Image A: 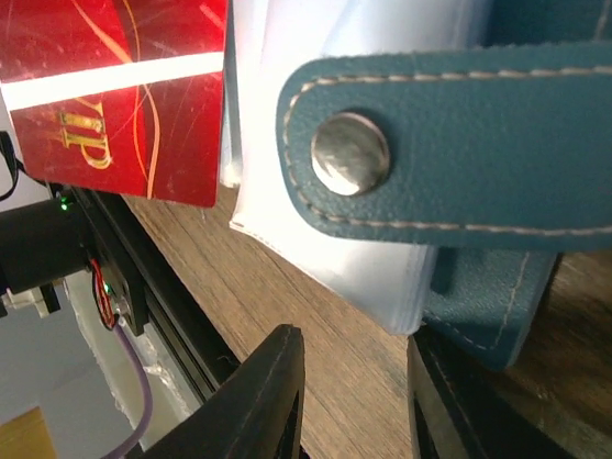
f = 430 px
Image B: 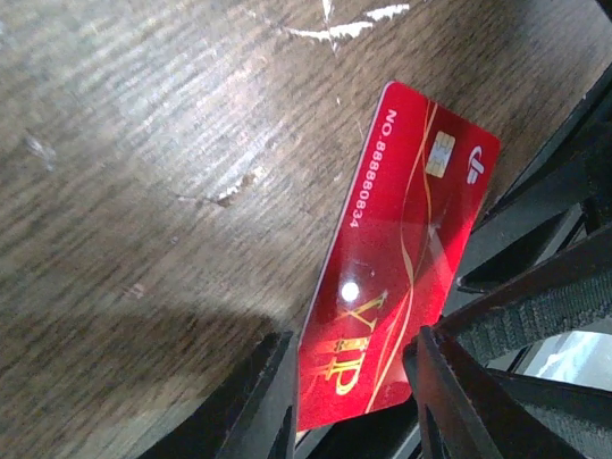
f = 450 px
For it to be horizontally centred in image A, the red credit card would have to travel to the right.
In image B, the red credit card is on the right.
